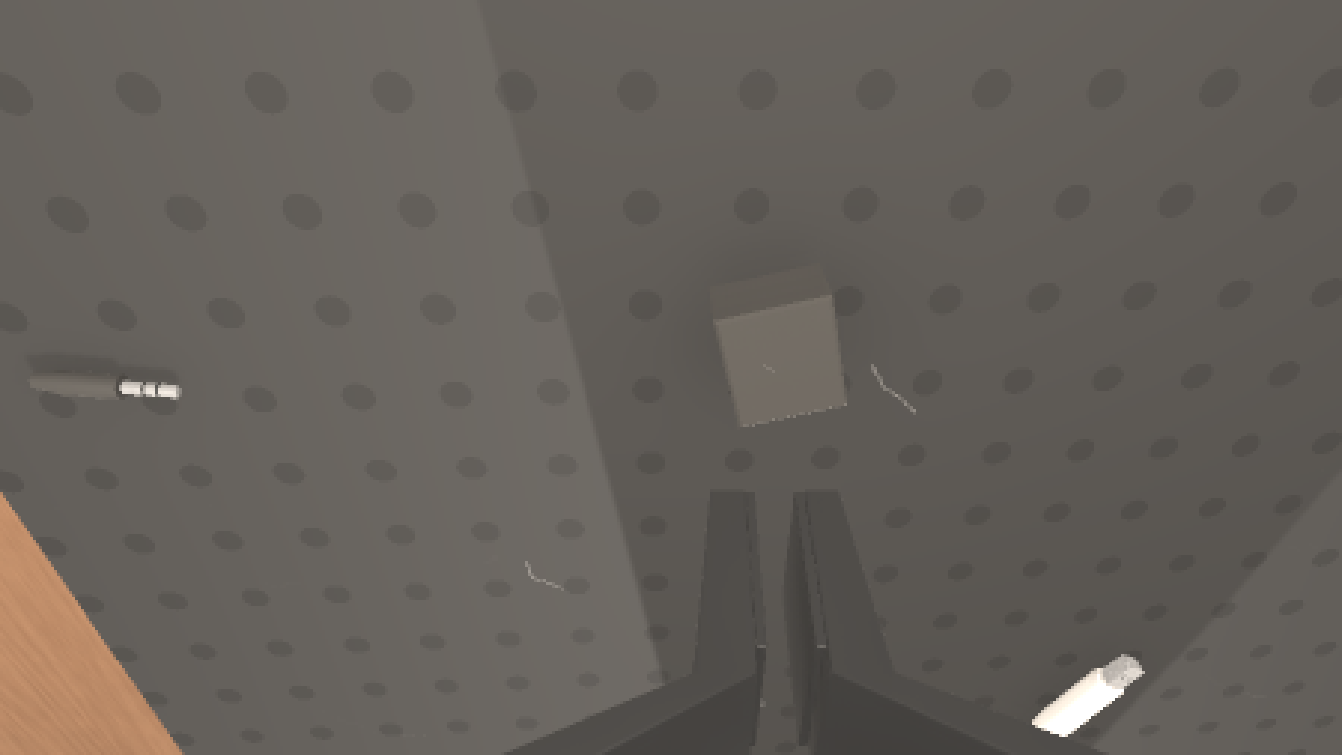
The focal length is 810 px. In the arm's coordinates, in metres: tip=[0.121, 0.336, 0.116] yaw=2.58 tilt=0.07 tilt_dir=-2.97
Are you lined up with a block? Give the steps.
Block: pixel (779, 344)
Spot straight below the gripper: (706, 184)
Error right in the picture ≈ 0.017 m
Error up in the picture ≈ -0.034 m
Picture right, in the arm's axes = (cos(yaw), sin(yaw)) = (cos(2.58), sin(2.58)) = (-0.846, 0.533)
Picture up, in the arm's axes = (-sin(yaw), cos(yaw)) = (-0.533, -0.846)
Move = error right × picture right + error up × picture up = 0.017 × (-0.846, 0.533) + (-0.034) × (-0.533, -0.846) = (0.004, 0.038) m
Target = tip + move = (0.121, 0.336) + (0.004, 0.038) = (0.125, 0.374) m
Length of the move = √(0.004² + 0.038²) = 0.038 m
Lined up (within 0.02 m)? 0.038 ≥ 0.02, so no
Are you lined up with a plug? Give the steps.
Plug: pixel (96, 386)
Spot straight below the gripper: (706, 184)
Error right in the picture ≈ -0.161 m
Error up in the picture ≈ -0.050 m
Picture right, in the arm's axes = (cos(yaw), sin(yaw)) = (cos(2.58), sin(2.58)) = (-0.846, 0.533)
Picture up, in the arm's axes = (-sin(yaw), cos(yaw)) = (-0.533, -0.846)
Move = error right × picture right + error up × picture up = -0.161 × (-0.846, 0.533) + (-0.050) × (-0.533, -0.846) = (0.163, -0.044) m
Target = tip + move = (0.121, 0.336) + (0.163, -0.044) = (0.284, 0.292) m
Length of the move = √(0.163² + (-0.044)²) = 0.169 m
Lined up (within 0.02 m)? 0.169 ≥ 0.02, so no
